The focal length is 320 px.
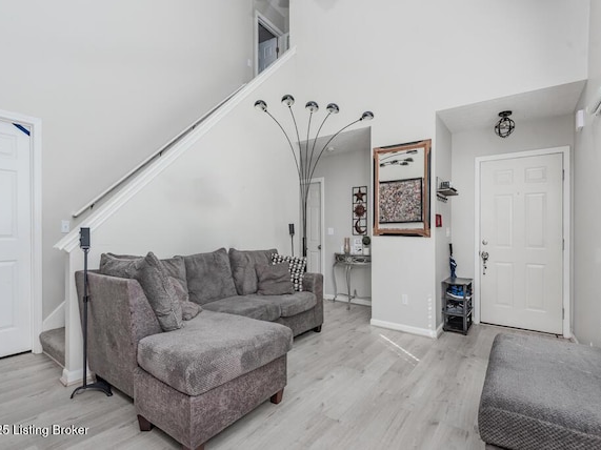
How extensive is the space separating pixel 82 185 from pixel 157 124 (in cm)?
119

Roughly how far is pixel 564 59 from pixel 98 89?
4644 millimetres

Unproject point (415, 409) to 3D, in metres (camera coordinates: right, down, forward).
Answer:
(0.76, 1.22, 2.12)

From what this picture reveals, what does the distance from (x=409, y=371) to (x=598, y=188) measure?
2.03 metres

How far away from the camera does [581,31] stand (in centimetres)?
278

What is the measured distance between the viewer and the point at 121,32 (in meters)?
3.77

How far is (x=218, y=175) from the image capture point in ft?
11.9

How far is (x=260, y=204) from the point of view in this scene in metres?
4.16

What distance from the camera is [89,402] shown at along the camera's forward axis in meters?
2.21

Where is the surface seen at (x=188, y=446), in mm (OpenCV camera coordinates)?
(-556, 1106, 1613)

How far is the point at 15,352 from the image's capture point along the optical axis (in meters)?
3.03

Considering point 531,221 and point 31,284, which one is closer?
point 31,284

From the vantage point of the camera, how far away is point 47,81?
10.5 ft

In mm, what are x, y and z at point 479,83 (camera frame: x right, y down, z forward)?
(1834, -1450, 3265)

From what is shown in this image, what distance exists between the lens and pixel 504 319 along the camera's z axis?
390 centimetres

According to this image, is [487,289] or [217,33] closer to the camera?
[487,289]

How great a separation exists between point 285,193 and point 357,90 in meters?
1.64

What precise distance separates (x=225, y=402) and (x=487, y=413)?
127 cm

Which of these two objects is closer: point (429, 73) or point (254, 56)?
point (429, 73)

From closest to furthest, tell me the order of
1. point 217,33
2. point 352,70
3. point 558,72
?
1. point 558,72
2. point 352,70
3. point 217,33

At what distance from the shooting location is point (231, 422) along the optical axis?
5.88ft

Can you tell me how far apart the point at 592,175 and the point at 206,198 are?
11.6ft

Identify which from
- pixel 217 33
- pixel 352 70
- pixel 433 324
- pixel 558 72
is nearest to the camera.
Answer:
pixel 558 72
